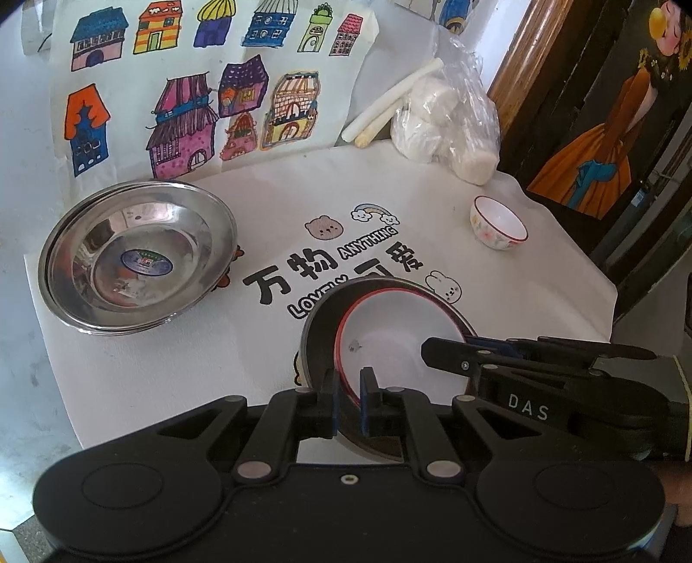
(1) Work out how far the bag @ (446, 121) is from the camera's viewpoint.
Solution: 435 millimetres, roughly.
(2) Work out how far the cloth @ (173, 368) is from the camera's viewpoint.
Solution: 188 millimetres, roughly.
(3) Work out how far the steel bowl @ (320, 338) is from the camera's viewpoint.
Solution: 178 millimetres, roughly.
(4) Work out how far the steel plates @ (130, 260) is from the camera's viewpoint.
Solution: 216 millimetres, roughly.
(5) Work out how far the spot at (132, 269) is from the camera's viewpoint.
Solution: 211 millimetres, roughly.
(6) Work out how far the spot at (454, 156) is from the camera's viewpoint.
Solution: 488 millimetres, roughly.
